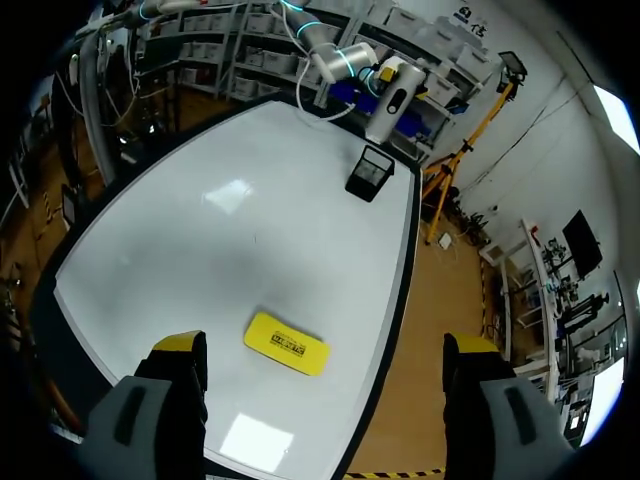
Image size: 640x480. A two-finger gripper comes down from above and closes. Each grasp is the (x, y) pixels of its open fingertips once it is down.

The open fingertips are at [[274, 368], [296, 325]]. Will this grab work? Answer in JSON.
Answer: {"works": true}

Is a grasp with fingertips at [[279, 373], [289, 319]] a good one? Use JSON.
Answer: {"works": true}

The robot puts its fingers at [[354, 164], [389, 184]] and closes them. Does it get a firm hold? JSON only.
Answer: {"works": true}

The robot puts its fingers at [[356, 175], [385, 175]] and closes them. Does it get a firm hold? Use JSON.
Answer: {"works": false, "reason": "finger_hits_object"}

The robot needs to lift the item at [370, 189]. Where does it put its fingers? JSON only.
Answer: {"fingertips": [[354, 161], [389, 179]]}

